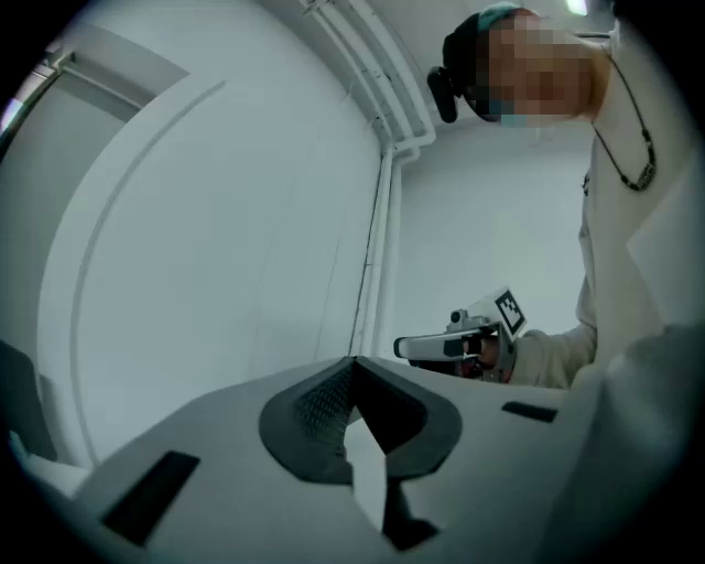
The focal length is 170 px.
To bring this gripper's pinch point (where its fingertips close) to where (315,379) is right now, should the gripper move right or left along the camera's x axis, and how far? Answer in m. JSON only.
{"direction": "left", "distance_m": 0.027}

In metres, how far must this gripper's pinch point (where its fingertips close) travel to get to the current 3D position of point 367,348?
0.709

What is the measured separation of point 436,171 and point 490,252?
870 millimetres

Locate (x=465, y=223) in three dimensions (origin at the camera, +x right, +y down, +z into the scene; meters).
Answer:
(0.731, -0.360, 0.932)

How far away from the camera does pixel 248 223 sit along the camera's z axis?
443 mm

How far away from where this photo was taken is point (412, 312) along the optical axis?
0.943m

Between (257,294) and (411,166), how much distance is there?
1674 millimetres

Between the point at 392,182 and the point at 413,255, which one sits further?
the point at 392,182

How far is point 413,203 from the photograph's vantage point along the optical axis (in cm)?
120.9

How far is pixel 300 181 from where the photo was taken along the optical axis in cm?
60.1

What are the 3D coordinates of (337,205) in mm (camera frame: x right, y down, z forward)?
(-77, -362, 782)

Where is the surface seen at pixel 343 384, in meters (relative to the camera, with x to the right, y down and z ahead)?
(-0.006, 0.067, 0.093)

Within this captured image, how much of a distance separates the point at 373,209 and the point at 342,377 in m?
1.133

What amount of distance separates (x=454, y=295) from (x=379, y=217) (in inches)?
25.77

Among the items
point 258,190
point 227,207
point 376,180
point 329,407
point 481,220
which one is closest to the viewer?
point 329,407

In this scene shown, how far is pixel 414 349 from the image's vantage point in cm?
17.8

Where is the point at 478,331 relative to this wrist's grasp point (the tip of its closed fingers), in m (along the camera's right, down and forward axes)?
(0.152, 0.014, 0.067)

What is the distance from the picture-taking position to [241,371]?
39.8 cm

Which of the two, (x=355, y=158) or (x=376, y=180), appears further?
(x=376, y=180)

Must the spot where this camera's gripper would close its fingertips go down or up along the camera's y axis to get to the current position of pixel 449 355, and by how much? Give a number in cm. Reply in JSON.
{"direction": "down", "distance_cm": 3.6}

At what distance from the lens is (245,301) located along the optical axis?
1.414 feet

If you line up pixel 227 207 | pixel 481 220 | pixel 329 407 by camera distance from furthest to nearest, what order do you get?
pixel 481 220
pixel 227 207
pixel 329 407

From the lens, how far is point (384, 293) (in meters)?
0.948

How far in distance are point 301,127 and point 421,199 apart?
3.209 ft

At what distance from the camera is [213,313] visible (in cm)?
35.7

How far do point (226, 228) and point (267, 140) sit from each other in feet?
1.251

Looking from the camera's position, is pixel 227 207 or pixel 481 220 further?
pixel 481 220
